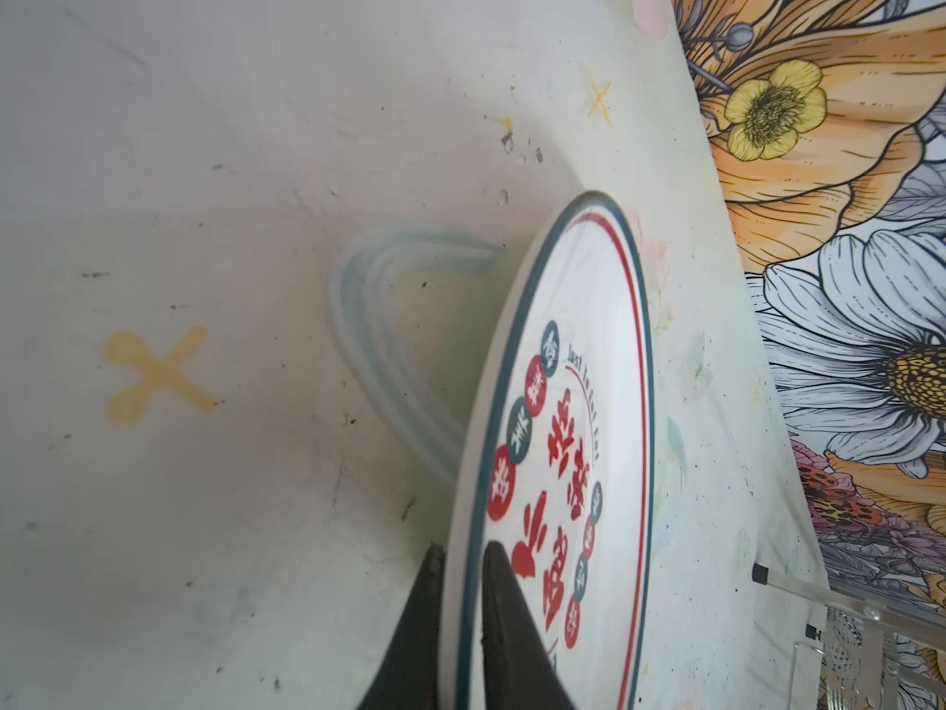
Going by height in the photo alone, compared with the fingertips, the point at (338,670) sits lower.
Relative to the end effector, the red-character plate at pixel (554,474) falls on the right.
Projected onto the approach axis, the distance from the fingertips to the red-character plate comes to 5.9 centimeters.
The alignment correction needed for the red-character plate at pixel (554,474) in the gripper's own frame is 3.6 centimeters right and 2.9 centimeters down.
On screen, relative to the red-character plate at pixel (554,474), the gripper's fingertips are lower.
